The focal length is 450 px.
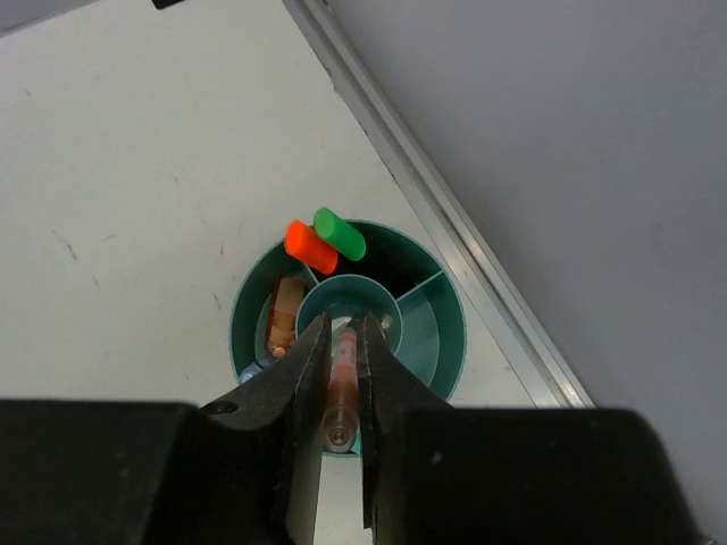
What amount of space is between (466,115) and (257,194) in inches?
7.52

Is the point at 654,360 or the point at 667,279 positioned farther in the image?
the point at 654,360

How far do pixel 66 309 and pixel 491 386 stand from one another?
35.7 cm

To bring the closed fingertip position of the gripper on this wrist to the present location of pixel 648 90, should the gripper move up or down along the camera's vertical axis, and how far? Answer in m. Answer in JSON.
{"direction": "up", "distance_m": 0.110}

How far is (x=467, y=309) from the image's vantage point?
38.4 centimetres

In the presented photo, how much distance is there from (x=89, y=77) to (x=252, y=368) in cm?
34.7

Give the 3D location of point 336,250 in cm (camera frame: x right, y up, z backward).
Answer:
(-1.7, 1.9, -28.8)

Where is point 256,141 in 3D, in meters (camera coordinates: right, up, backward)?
(-0.099, 0.127, -0.408)

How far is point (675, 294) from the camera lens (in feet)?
0.87

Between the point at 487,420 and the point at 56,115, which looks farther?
the point at 56,115

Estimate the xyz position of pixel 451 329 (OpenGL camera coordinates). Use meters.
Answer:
(0.059, -0.034, -0.303)

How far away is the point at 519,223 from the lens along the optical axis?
0.37 meters

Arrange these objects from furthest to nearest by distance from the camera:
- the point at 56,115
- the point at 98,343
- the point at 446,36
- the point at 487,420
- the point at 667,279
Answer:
the point at 56,115
the point at 98,343
the point at 446,36
the point at 667,279
the point at 487,420

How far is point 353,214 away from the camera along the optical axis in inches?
15.62

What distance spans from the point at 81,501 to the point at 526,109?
0.33 metres

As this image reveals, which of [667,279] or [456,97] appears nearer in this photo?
[667,279]

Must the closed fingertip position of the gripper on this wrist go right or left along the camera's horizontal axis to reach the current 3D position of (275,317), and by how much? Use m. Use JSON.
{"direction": "left", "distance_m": 0.052}

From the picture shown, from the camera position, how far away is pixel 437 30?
1.116ft

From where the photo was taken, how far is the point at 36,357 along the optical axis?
1.162ft

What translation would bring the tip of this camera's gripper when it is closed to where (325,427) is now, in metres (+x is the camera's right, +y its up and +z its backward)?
(-0.003, -0.021, 0.038)

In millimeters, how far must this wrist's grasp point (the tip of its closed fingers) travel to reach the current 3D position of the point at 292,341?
138

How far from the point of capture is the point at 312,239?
0.28m

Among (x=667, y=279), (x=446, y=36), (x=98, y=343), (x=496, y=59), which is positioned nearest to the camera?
(x=667, y=279)

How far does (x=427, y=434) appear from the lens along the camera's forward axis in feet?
0.11

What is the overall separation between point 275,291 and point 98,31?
0.33 metres

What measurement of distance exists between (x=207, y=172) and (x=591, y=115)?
30.8 centimetres

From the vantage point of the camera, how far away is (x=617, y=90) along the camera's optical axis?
9.12 inches
